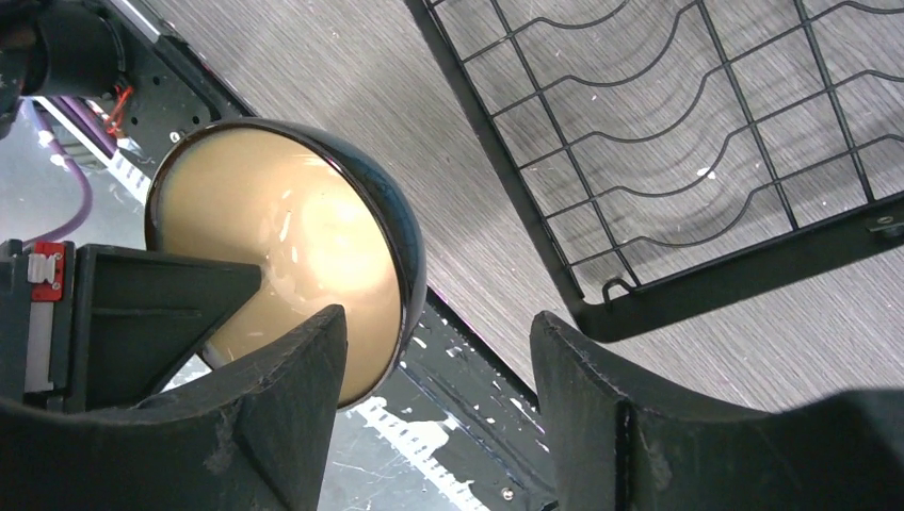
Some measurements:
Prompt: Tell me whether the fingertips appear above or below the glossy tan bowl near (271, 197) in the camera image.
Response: In the camera image, the fingertips are below the glossy tan bowl near (271, 197).

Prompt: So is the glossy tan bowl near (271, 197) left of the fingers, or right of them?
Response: Left.

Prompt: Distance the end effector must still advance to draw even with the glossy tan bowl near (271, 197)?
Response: Still 76 millimetres.

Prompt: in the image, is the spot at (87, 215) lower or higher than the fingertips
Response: In the image, the spot at (87, 215) appears higher than the fingertips.

